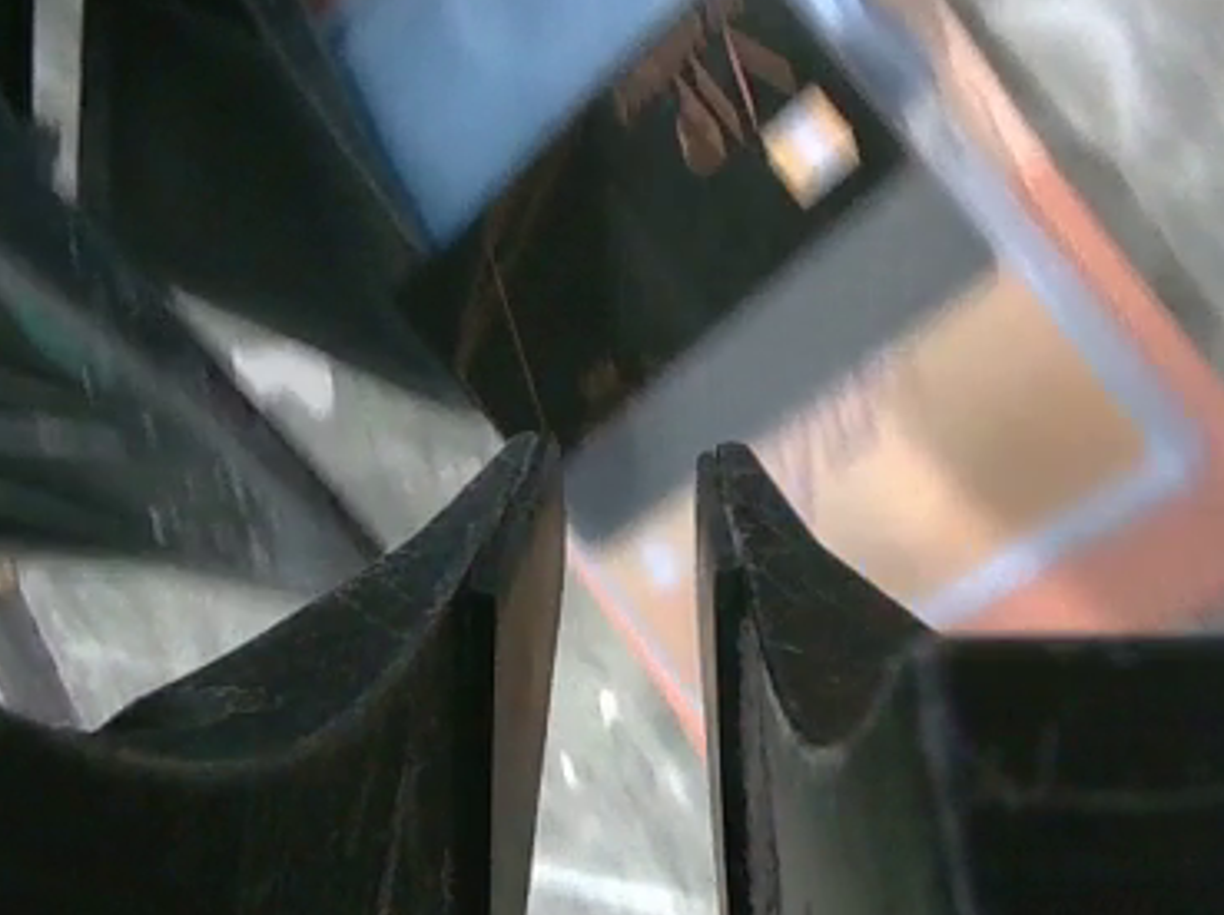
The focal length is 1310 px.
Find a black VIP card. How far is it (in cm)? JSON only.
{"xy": [731, 144], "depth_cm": 17.9}
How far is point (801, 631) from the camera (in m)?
0.08
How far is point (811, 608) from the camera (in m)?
0.09
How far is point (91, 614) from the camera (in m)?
0.31
